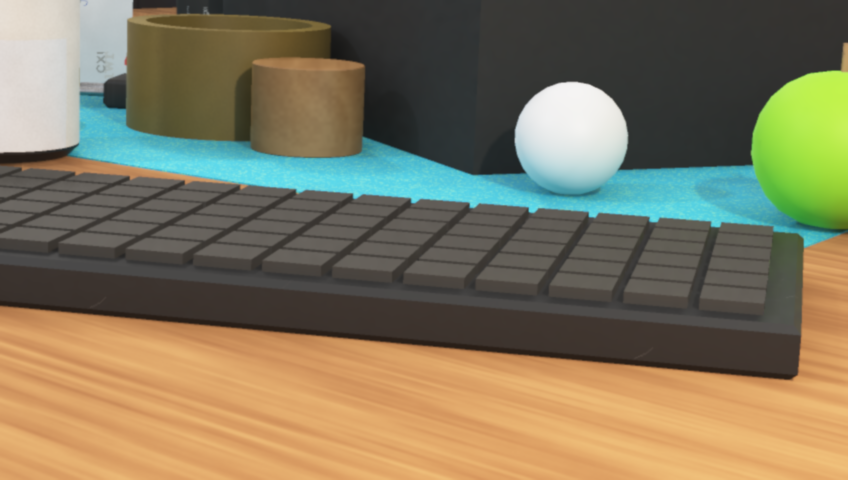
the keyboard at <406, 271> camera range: 47 cm
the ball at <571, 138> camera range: 68 cm
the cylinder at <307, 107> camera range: 76 cm
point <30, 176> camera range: 59 cm
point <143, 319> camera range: 48 cm
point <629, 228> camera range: 55 cm
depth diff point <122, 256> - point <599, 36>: -26 cm
